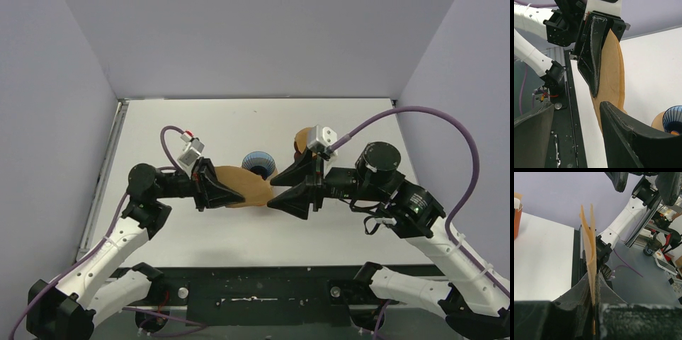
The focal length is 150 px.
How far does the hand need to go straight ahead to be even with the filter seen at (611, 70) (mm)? About 62 mm
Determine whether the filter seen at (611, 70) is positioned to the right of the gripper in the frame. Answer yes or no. Yes
